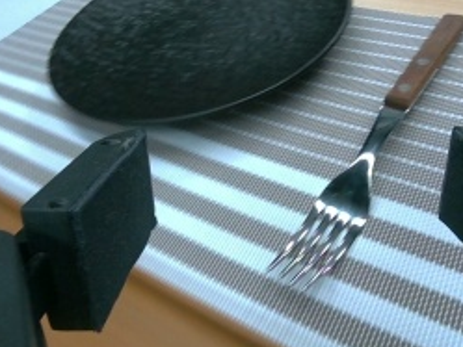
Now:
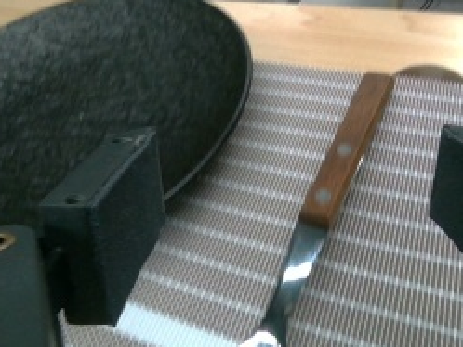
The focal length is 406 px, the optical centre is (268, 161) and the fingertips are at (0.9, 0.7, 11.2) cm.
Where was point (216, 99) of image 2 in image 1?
[322, 24]
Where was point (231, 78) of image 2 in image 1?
[334, 10]
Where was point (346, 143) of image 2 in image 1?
[425, 58]
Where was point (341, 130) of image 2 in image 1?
[421, 50]
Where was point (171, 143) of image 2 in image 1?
[285, 53]
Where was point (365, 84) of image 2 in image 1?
[443, 21]
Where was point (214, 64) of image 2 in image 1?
[320, 1]
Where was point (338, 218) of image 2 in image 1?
[412, 111]
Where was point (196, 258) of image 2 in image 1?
[297, 130]
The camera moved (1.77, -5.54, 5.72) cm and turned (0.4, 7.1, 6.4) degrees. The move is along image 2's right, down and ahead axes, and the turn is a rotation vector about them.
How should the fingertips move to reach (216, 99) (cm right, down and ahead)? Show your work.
Match in image 1: (322, 24)
Lens distortion: small
Without the rotation = (322, 24) rotated by (-0.4, -7.1, -6.4) degrees = (256, 26)
Shift in y = 26 - 99 = -73 px
Pixels from centre = 26 - 161 = -135 px
Depth = (focal length · move down - pixels from centre · move ahead) / shift = (406 · (-5.54) - (-135) · 5.72) / (-73) = (-2249.24 - (-772.2)) / (-73) = -1477.04 / (-73) = 20.2 cm
Right of the camera = (x - centre x) · depth / focal length = (216 - 268) · 20.2 / 406 = -2.6 cm
Down from the camera = (y - centre y) · depth / focal length = (99 - 161) · 20.2 / 406 = -3.1 cm
Offset = (right, down, depth) - fingertips = (-2.6, -3.1, 20.2) - (0.9, 0.7, 11.2) = (-3.5, -3.8, 9.0) cm
Between the fingers? no
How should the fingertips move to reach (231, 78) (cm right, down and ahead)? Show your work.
Match in image 1: (334, 10)
Lens distortion: small
Without the rotation = (334, 10) rotated by (-0.4, -7.1, -6.4) degrees = (266, 11)
Shift in y = 11 - 78 = -67 px
Pixels from centre = 11 - 161 = -150 px
Depth = (focal length · move down - pixels from centre · move ahead) / shift = (406 · (-5.54) - (-150) · 5.72) / (-67) = (-2249.24 - (-858)) / (-67) = -1391.24 / (-67) = 20.8 cm
Right of the camera = (x - centre x) · depth / focal length = (231 - 268) · 20.8 / 406 = -1.9 cm
Down from the camera = (y - centre y) · depth / focal length = (78 - 161) · 20.8 / 406 = -4.3 cm
Offset = (right, down, depth) - fingertips = (-1.9, -4.3, 20.8) - (0.9, 0.7, 11.2) = (-2.8, -5.0, 9.6) cm
Between the fingers? no
